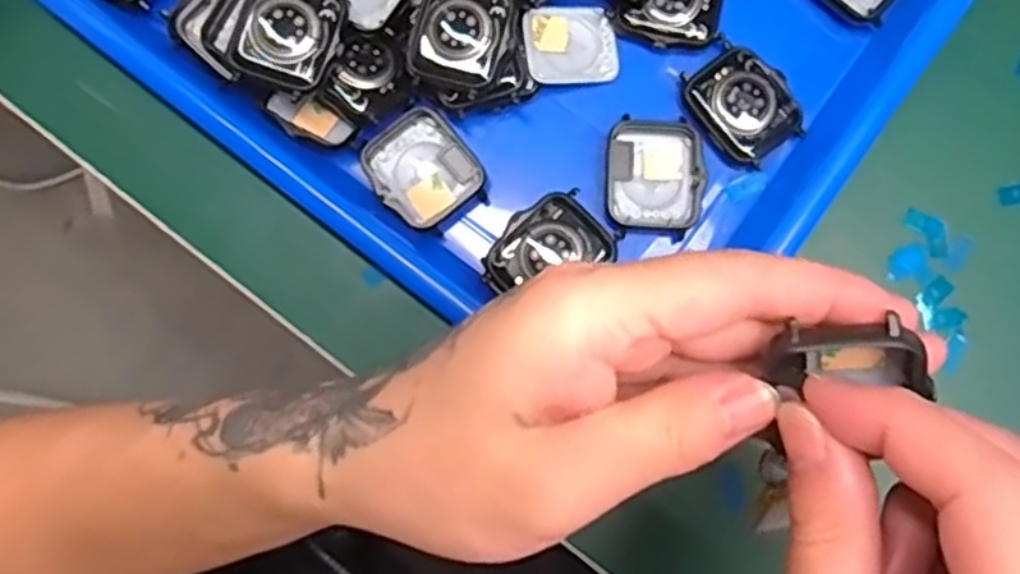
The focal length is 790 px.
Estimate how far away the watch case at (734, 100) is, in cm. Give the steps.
Endpoints: (710, 60), (776, 148)
Physical span ≈ 4.4 cm
Span in pixels = √((776 - 710)² + (148 - 60)²) = 110 px
Depth = focal length · physical span / span in pixels = 790 · 4.4 / 110 = 31.6 cm
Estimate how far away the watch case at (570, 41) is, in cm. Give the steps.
Endpoints: (524, 46), (617, 46)
Physical span ≈ 3.8 cm
Span in pixels = 617 - 524 = 93 px
Depth = focal length · physical span / span in pixels = 790 · 3.8 / 93 = 32.3 cm
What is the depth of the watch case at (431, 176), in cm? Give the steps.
Endpoints: (386, 127), (455, 212)
Physical span ≈ 4.4 cm
Span in pixels = √((455 - 386)² + (212 - 127)²) = 109 px
Depth = focal length · physical span / span in pixels = 790 · 4.4 / 109 = 31.9 cm
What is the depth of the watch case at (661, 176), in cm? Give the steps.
Endpoints: (656, 121), (656, 233)
Physical span ≈ 4.5 cm
Span in pixels = 233 - 121 = 112 px
Depth = focal length · physical span / span in pixels = 790 · 4.5 / 112 = 31.7 cm
